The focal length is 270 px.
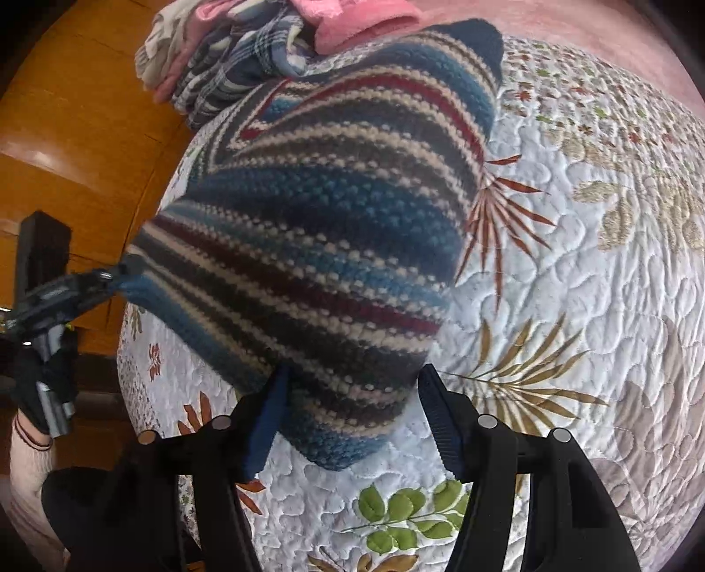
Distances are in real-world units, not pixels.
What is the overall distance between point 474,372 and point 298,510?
0.574 ft

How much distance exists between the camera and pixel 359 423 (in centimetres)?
11.6

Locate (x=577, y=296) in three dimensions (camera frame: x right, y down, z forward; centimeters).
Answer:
(12.2, -0.2, 11.1)

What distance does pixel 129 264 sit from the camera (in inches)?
6.87

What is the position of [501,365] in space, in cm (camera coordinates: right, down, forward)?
(7.9, 3.5, 12.7)

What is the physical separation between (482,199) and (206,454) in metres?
0.18

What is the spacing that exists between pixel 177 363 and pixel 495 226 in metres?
0.36

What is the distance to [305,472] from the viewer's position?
0.17 meters

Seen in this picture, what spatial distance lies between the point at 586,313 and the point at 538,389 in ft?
0.16

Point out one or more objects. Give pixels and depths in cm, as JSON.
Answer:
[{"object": "bedspread", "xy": [573, 286], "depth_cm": 11.3}]

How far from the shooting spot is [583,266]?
111 millimetres

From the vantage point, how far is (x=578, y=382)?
0.10 metres

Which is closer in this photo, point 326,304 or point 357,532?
point 326,304

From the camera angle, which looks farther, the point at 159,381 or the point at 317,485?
the point at 159,381

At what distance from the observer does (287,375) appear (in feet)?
0.37

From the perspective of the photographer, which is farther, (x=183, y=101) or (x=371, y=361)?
(x=183, y=101)

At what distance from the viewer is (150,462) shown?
5.1cm

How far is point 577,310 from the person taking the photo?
0.11 metres
